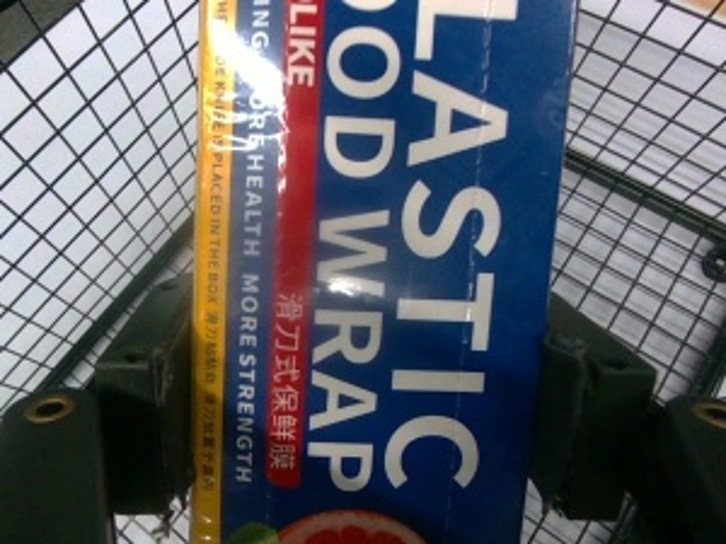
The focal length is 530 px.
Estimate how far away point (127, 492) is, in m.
0.07
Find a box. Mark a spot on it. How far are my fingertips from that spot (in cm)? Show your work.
Where the fingertips would meet: pixel (336, 320), depth ≈ 11.2 cm
Box: pixel (383, 114), depth ≈ 6.4 cm
Forward = object depth - fingertip depth = 6.4 - 11.2 = -4.8 cm
Right of the fingertips ≈ 0.2 cm
Down from the fingertips ≈ -2.8 cm
Straight-line distance = √(forward² + right² + down²) = √((-4.8)² + 0.2² + (-2.8)²) = 5.6 cm
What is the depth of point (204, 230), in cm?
6.6
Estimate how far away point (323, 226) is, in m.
0.07
